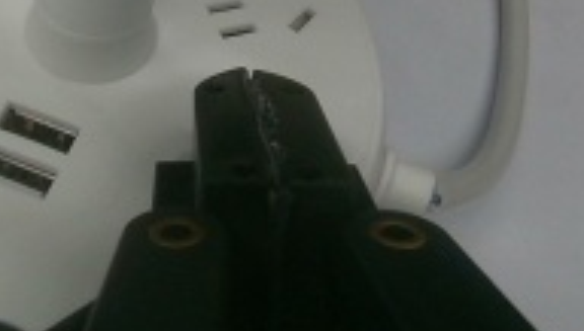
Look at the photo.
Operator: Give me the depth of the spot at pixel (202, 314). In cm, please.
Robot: 6.2 centimeters
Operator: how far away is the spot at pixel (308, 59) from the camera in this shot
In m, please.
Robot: 0.131 meters
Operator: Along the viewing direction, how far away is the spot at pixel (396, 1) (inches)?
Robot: 7.5 inches
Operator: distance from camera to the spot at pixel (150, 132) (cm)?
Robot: 11.2 centimeters
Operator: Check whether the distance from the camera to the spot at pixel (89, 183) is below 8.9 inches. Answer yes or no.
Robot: yes
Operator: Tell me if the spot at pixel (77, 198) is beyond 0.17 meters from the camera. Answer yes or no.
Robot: no
